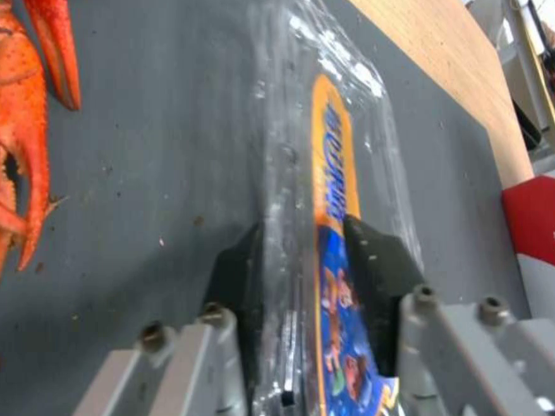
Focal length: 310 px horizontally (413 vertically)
Is the surface at (183,308) more remote from the camera than the plastic package at (330,146)? Write 1 for yes and 0 for no.
Answer:
0
the surface at (513,188) or the orange crayfish at (14,127) nearer to camera
Answer:
orange crayfish at (14,127)
Does the surface at (219,42) lie beyond 13 cm of the camera? Write 1 for yes and 0 for no.
Answer:
1
When you look at this picture and think about how far things are from the camera, which would you say is nearer, the surface at (26,367) or the surface at (284,22)?
Answer:
surface at (26,367)
depth of the surface at (293,41)
[cm]
Answer:
18.0
Estimate the true distance between the orange crayfish at (14,127) and the surface at (284,22). [cm]
Answer:
14.1
Tell me the distance between the camera and the surface at (291,11). [cm]
Answer:
19.3
Distance, the plastic package at (330,146) to the surface at (183,308) (cm)?
Answer:
9.6
